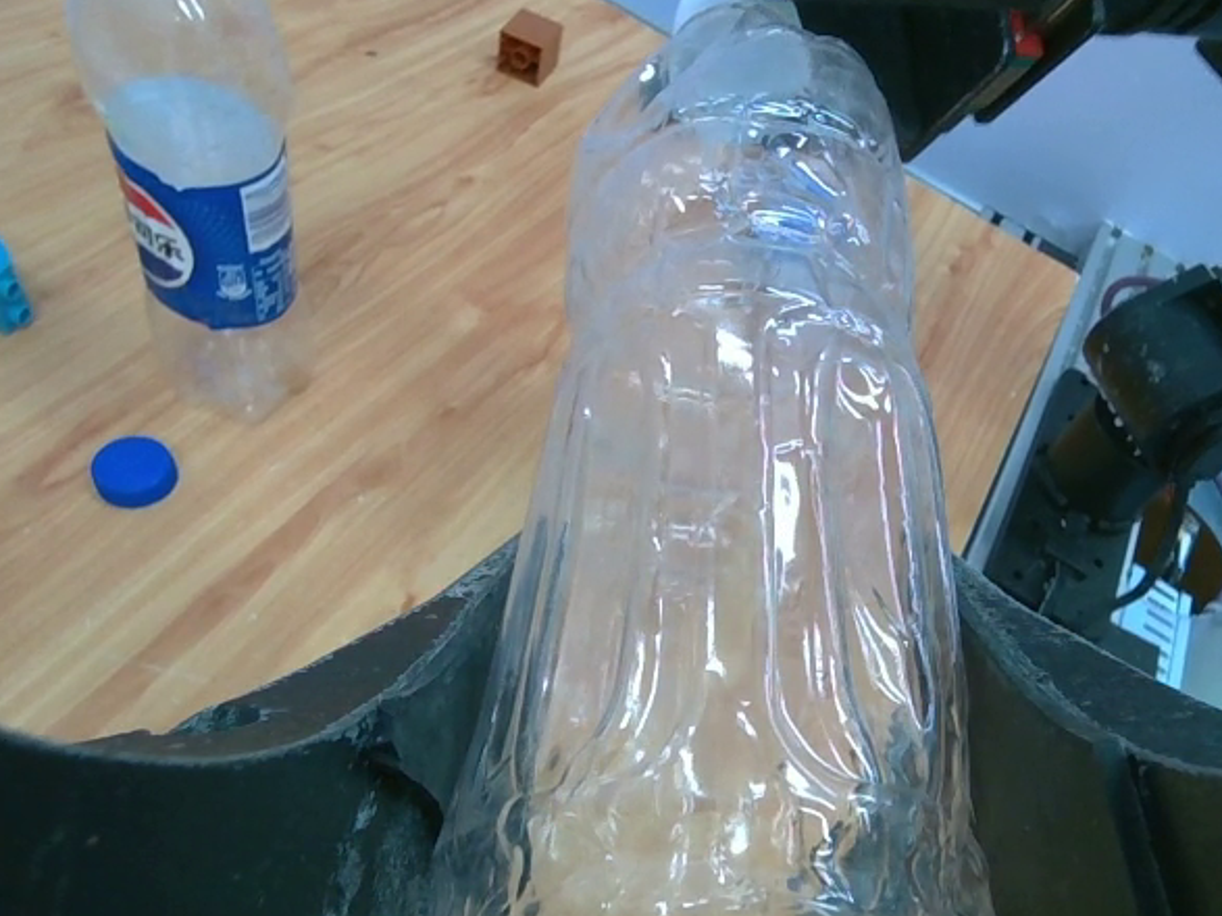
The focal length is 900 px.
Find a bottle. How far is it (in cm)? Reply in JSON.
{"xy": [177, 48], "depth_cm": 27.6}
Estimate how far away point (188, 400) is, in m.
0.404
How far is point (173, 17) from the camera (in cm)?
27.1
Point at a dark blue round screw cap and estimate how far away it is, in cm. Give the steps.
Location: (134, 471)
Endpoints: (119, 440), (150, 502)
Span in the image = sqrt((150 - 119)**2 + (502 - 440)**2) = 69 px
Physical span ~ 3.0 cm
Depth = focal length * physical span / span in the image = 900 * 3.0 / 69 = 39.1 cm
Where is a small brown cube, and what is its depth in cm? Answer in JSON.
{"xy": [533, 34], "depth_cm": 61.5}
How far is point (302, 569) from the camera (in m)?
0.380
